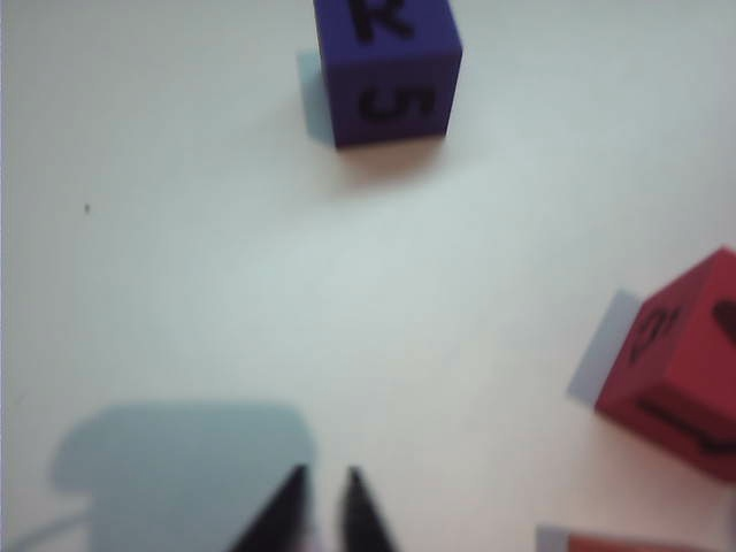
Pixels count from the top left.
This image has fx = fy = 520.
1. What's the range from the camera to pixel (59, 78)? I need it in centimeters.
The depth is 24.6 centimeters.
2. How far off is pixel (276, 513) from whoever took this picture? I need it in centimeters.
Estimated at 8.2 centimeters.
3. checking depth order, pixel (93, 37) or pixel (73, 357) nearer the camera?
Pixel (73, 357) is nearer the lens.
4. How far into the scene is pixel (27, 254), counting from the camera? I need it in centimeters.
Its depth is about 21.1 centimeters.
5. Pixel (27, 254) from pixel (276, 513), distance? I need it in centimeters.
approx 18.5 centimeters
6. What's the distance to pixel (392, 31) from the camera position? I need it in centimeters.
It's about 19.2 centimeters away.
7. Report the depth value at pixel (258, 282). I need it in centimeters.
20.7 centimeters from the camera.
